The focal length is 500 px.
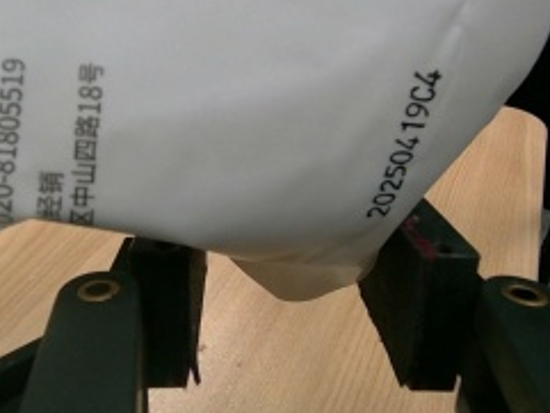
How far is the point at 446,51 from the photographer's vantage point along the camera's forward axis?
0.062 meters

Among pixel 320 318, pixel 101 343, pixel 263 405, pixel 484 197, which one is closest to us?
pixel 101 343

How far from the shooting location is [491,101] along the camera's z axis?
67mm

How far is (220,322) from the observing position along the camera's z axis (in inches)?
7.84

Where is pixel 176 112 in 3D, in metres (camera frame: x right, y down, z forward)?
(-0.011, -0.011, 0.056)

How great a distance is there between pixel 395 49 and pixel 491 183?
0.250 meters

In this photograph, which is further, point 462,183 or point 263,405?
point 462,183

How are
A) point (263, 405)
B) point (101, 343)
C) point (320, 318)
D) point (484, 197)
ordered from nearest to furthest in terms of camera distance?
point (101, 343)
point (263, 405)
point (320, 318)
point (484, 197)

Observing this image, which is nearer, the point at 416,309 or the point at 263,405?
the point at 416,309

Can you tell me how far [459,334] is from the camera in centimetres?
7.6

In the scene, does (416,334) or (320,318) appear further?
(320,318)

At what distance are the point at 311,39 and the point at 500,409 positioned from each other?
5.6 centimetres

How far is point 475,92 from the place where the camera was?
6.5 centimetres

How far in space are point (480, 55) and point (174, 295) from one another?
5.2 cm

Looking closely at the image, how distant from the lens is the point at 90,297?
0.212 ft

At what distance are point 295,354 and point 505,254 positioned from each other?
0.382ft

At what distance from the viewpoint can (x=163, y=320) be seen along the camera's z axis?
0.237 ft

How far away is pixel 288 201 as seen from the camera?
0.064 m

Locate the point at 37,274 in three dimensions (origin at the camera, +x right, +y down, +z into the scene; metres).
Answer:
(-0.106, 0.031, 0.213)

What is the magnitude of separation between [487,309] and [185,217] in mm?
43

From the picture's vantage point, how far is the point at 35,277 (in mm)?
212

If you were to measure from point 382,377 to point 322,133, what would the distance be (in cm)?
14.6

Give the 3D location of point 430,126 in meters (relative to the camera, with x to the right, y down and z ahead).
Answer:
(0.020, -0.010, 0.066)
